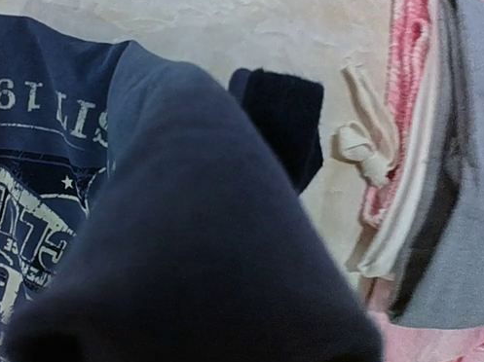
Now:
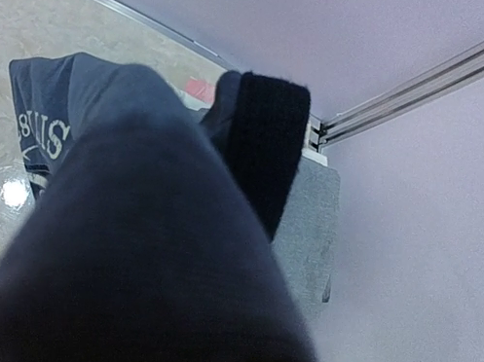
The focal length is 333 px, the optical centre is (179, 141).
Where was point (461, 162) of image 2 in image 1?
out of view
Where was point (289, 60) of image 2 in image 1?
out of view
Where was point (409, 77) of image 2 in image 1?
out of view
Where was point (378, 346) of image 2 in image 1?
out of view
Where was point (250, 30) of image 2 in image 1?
out of view
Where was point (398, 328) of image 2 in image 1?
out of view
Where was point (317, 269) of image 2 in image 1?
out of view
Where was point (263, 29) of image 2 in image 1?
out of view
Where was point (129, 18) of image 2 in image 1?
out of view
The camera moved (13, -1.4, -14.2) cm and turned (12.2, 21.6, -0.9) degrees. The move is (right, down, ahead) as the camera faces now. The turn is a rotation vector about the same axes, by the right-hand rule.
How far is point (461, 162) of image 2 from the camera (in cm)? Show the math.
Same point in image 1: out of view, so can't triangulate
Depth ≈ 31.1 cm
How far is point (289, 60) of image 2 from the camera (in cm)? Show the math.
Same point in image 1: out of view, so can't triangulate
Depth ≈ 47.1 cm
